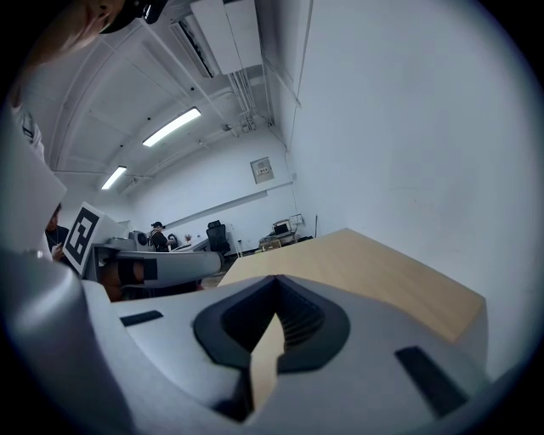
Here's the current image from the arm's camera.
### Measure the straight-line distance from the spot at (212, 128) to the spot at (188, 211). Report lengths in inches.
Around 97.3 in, point to point.

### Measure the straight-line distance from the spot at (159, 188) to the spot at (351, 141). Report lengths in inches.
Around 206.8 in, point to point.

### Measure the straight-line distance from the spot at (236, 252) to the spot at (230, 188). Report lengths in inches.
Around 72.4 in, point to point.

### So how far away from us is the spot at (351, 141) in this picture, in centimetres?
It's 62.4 cm away.

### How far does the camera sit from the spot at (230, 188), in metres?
About 3.280 m from the camera.

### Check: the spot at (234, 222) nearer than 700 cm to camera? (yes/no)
yes

